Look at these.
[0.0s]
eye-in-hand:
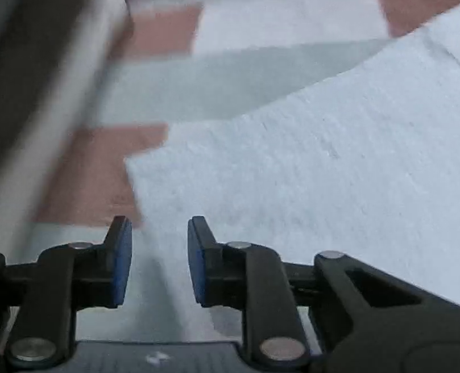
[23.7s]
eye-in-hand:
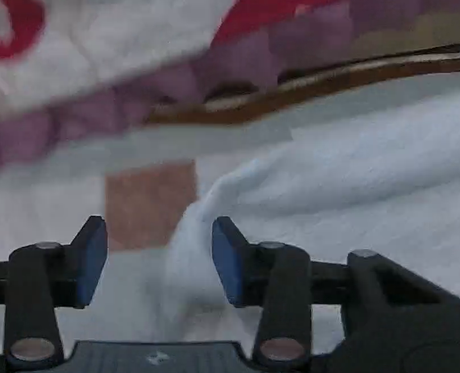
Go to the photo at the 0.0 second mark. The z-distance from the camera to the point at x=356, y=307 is 0.078 m.
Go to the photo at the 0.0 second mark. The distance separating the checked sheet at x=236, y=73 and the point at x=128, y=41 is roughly 0.098 m.
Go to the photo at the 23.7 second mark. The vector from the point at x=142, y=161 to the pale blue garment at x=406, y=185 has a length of 0.187 m.
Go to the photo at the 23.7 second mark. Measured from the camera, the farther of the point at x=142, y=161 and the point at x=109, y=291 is the point at x=142, y=161.
